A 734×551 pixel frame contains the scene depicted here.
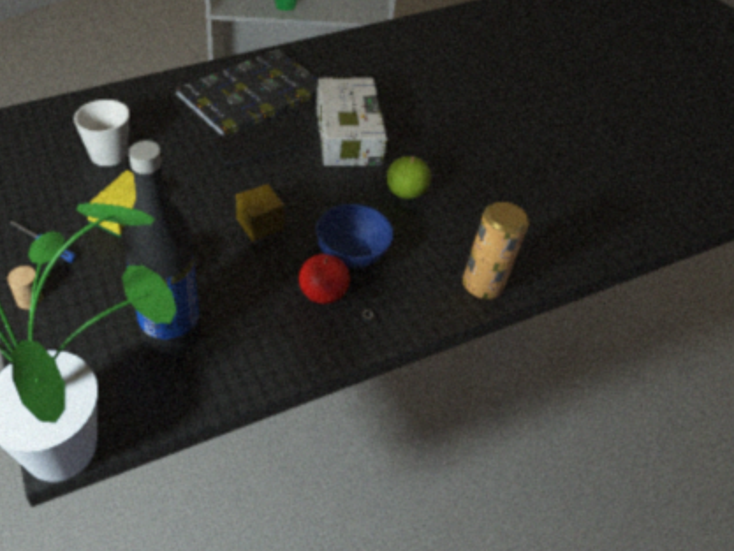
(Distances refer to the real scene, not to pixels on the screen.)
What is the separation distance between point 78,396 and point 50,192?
0.457m

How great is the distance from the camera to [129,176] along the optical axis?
994mm

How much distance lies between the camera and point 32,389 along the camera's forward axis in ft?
1.733

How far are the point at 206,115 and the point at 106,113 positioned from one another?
0.578 feet

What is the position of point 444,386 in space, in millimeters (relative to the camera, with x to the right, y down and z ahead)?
(198, 290, 1929)

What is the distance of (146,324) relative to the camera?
2.606 ft

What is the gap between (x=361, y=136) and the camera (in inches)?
42.46

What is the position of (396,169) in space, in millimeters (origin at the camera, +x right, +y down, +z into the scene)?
(44, -159, 1040)

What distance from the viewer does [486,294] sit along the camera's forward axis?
3.128ft

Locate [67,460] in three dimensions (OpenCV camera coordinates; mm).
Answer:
(-306, 192, 684)

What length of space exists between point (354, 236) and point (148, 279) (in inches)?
15.99

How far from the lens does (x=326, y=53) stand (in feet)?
4.377

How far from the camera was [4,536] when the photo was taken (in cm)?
150.5

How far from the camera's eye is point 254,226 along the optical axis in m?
0.960

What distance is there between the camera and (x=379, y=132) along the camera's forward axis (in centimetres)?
108.9

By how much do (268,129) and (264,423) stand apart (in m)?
0.900

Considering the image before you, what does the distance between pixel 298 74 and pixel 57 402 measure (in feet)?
2.864

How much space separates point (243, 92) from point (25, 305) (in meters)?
0.563
